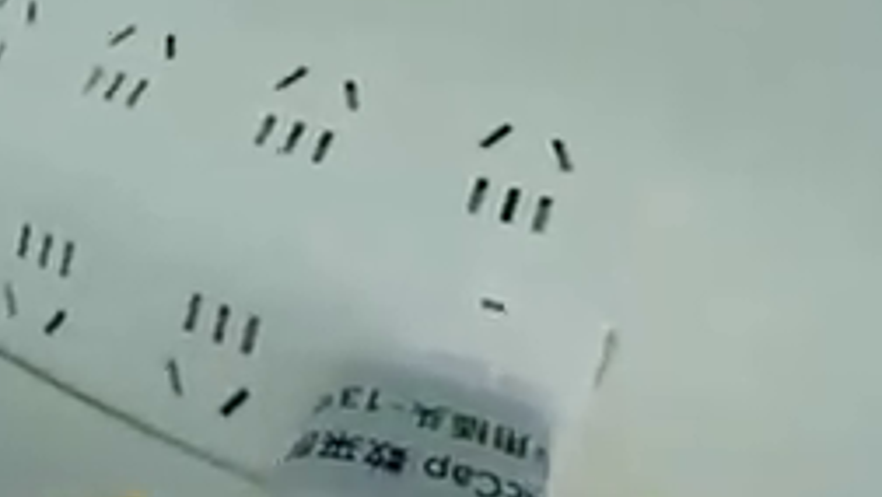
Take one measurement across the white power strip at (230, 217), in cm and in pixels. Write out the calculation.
Physical size ≈ 9.1 cm
Edge pixels: (158, 430), (293, 33)
Apparent size = √((293 − 158)² + (430 − 33)²) = 419 px
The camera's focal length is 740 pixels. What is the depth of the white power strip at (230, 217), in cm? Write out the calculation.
Depth = focal length × physical size / apparent size = 740 × 9.1 / 419 = 16.1 cm
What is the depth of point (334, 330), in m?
0.138
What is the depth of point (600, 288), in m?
0.138
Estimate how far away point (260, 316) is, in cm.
14.1
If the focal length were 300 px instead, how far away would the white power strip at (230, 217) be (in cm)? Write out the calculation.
Depth = focal length × physical size / apparent size = 300 × 9.1 / 419 = 6.5 cm
